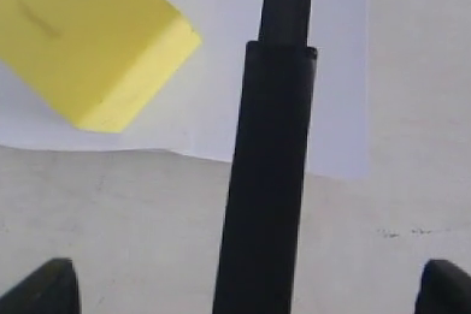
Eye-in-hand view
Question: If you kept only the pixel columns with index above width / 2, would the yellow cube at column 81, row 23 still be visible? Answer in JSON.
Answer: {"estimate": "no"}

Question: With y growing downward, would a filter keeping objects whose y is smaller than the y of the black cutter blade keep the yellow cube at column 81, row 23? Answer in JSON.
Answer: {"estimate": "yes"}

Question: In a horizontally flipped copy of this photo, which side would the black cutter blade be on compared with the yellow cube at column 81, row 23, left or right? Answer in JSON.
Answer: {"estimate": "left"}

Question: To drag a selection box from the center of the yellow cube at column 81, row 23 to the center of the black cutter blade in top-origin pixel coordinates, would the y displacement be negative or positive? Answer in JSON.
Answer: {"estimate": "positive"}

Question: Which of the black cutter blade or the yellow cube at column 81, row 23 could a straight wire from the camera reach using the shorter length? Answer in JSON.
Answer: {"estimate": "the black cutter blade"}

